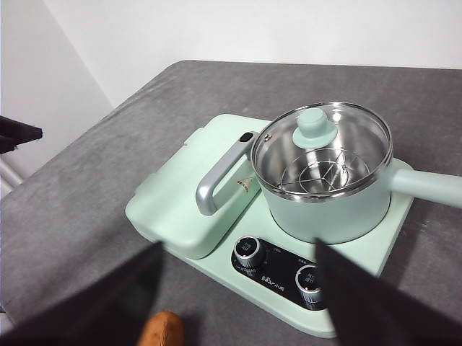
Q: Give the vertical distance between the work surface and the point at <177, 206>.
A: Its height is 9.0 centimetres.
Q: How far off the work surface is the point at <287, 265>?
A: Its height is 5.7 centimetres.
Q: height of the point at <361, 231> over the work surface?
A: It's 6.5 centimetres up.
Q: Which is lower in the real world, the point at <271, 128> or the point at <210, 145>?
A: The point at <210, 145> is lower.
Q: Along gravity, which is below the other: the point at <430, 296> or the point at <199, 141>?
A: It's the point at <430, 296>.
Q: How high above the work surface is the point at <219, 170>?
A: Its height is 12.7 centimetres.
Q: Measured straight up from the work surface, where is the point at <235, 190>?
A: Its height is 8.8 centimetres.
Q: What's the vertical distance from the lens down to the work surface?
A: The camera is at 39.5 centimetres.
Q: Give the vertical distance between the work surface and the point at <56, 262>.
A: It's 0.0 centimetres up.
